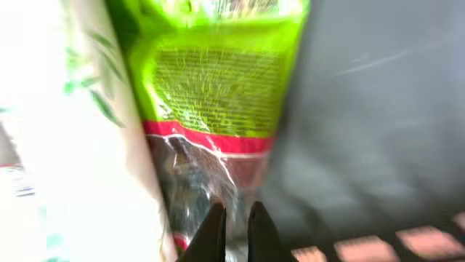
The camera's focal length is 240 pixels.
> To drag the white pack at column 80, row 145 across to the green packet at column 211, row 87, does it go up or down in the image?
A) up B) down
A
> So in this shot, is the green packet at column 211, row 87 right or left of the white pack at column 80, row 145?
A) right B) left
A
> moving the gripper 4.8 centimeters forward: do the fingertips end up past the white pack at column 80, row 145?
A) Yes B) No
A
